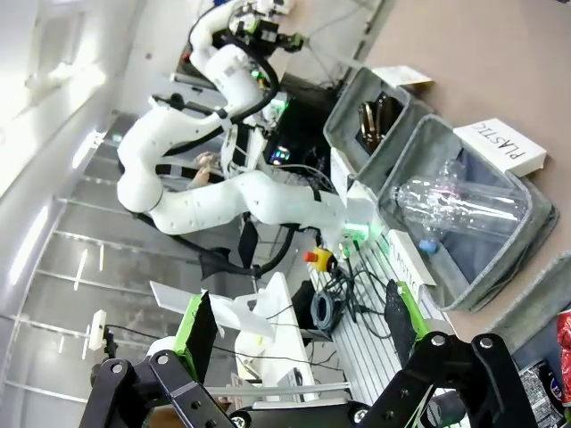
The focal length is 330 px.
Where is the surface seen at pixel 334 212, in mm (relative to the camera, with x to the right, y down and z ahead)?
(153, -31, 900)

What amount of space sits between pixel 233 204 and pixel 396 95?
1.558 feet

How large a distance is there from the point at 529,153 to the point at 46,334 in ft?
11.757

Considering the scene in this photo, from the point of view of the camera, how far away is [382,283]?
2.635ft

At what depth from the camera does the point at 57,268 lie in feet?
10.020

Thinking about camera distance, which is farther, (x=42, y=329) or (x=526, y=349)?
(x=42, y=329)

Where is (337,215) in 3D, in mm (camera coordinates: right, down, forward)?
(165, -23, 909)

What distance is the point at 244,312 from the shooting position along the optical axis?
1137 mm

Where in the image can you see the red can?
(564,343)

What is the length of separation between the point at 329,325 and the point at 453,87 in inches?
29.44

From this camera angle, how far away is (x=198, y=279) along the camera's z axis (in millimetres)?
3778

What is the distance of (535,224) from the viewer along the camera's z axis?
31.6cm

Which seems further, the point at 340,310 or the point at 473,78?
the point at 340,310

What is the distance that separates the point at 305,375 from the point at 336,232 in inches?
17.92

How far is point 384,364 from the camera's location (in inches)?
30.35

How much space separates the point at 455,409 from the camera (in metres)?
0.459

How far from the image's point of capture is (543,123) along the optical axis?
0.356m

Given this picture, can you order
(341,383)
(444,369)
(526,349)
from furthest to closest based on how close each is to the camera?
1. (341,383)
2. (526,349)
3. (444,369)
